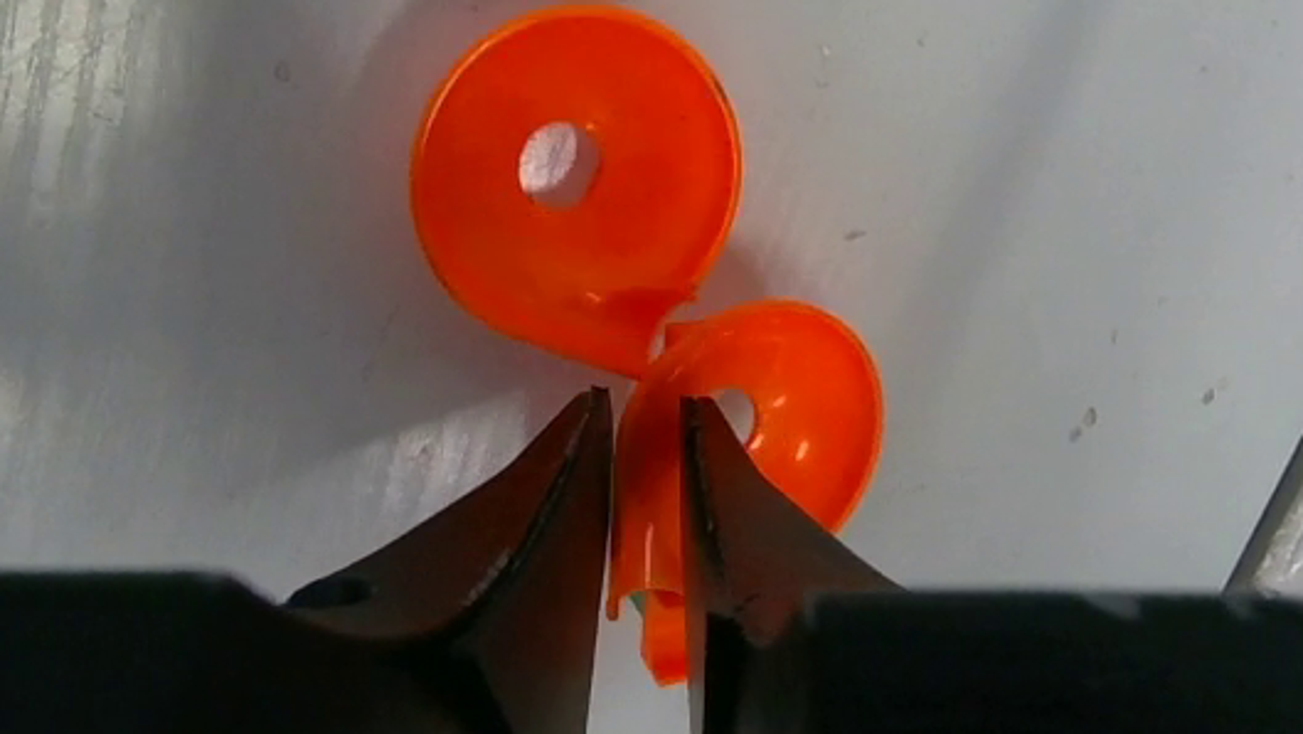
Prompt: Any idea how wide the orange disc seen at (582, 282) is?
Response: Around 4.6 centimeters across.

Prompt: Camera-to-orange disc seen at (582, 282) range?
Response: About 14.3 centimeters.

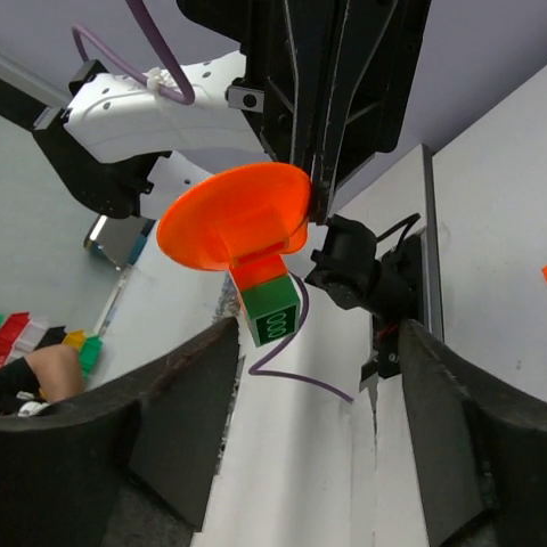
Prompt: Any idea how wide the green brick seen at (272, 301) is?
Response: Around 1.6 centimeters across.

Prompt: Camera-to-green brick seen at (272, 301) range?
Response: About 13.4 centimeters.

